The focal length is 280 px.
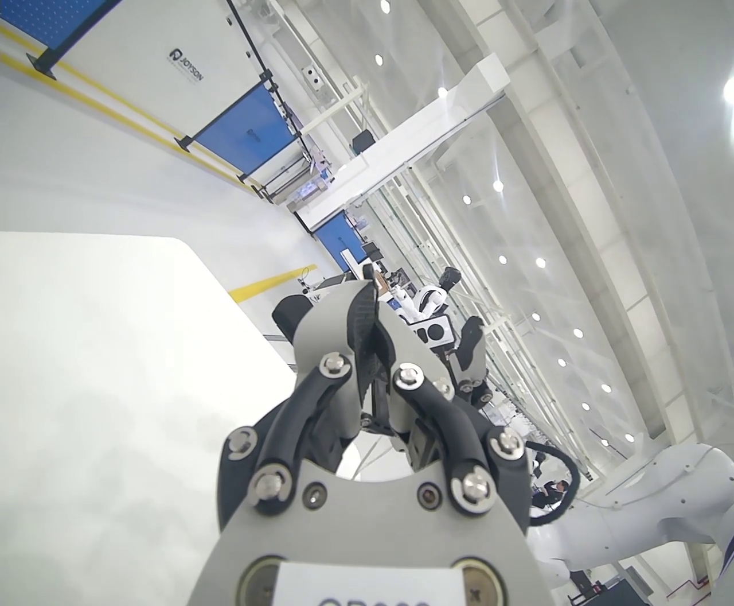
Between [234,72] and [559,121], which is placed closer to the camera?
[234,72]

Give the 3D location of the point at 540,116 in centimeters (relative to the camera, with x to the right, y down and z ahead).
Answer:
(192.1, -215.7, 303.6)

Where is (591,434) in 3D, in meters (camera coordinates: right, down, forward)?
(4.556, 2.756, 5.491)

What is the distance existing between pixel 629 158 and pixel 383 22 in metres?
3.97

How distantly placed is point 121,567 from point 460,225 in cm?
612.5

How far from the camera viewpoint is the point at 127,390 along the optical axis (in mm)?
261

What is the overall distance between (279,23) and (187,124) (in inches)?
122.25

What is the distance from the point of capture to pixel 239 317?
530 mm

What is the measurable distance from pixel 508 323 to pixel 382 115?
4760mm

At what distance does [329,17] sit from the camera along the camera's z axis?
431.9 centimetres

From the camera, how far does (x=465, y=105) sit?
11.508ft

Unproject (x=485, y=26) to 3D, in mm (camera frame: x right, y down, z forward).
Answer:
(1243, -3086, 2832)

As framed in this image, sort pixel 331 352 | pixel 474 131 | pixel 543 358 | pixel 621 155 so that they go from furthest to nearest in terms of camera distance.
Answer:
pixel 543 358
pixel 474 131
pixel 621 155
pixel 331 352

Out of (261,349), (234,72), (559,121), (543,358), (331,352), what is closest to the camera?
(331,352)

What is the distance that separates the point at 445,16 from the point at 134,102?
3763 millimetres

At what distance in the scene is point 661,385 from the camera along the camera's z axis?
11.964 ft

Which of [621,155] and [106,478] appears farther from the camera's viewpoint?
[621,155]

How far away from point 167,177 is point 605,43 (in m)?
4.04

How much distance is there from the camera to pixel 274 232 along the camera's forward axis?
12.990 feet

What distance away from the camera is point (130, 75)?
1.78m

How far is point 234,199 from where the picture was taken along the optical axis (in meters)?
3.26

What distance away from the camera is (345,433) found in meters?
0.10

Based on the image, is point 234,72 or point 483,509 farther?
point 234,72
